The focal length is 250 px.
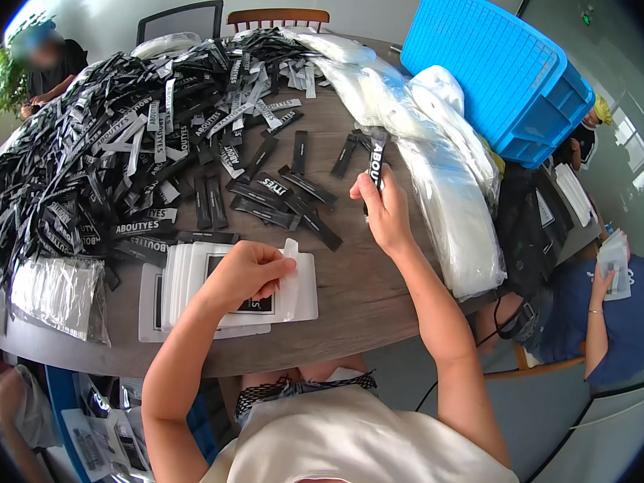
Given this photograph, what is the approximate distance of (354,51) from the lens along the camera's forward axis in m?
0.558

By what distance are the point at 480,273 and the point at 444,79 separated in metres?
0.523

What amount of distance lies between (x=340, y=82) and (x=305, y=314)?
535 millimetres

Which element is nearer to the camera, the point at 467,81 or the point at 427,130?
the point at 427,130

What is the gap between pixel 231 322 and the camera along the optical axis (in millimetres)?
309

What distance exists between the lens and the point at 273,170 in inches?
16.70

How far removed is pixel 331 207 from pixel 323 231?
5.2 centimetres

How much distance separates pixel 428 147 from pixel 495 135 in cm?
28.7

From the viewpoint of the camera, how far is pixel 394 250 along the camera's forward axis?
11.90 inches

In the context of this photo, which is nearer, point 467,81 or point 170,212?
point 170,212

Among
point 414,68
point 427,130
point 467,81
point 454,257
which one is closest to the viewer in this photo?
point 454,257

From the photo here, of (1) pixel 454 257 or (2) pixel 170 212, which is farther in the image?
(2) pixel 170 212

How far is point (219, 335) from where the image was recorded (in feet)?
0.979

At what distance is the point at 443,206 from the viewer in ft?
1.131

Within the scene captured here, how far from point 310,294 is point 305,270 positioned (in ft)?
0.117

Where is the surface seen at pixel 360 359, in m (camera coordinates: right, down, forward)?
(0.091, 0.277, 0.530)

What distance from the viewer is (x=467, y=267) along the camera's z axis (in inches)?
12.63

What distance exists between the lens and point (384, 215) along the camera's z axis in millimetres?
289

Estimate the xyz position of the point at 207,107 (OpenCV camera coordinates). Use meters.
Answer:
(-0.262, -0.306, 0.461)

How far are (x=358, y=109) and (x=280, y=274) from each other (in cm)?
42.4

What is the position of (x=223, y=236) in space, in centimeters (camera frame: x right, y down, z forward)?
(-15.2, -0.8, 35.9)

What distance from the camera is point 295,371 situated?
1.601 feet

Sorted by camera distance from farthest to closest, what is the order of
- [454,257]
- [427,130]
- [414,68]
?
1. [414,68]
2. [427,130]
3. [454,257]
